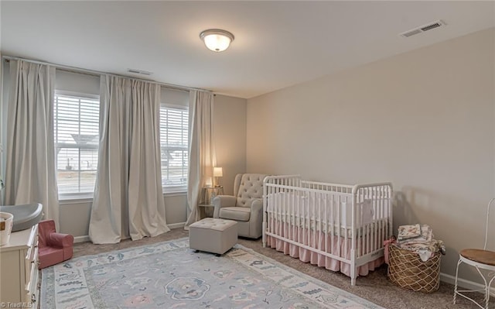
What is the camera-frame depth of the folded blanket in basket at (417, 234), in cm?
276.4
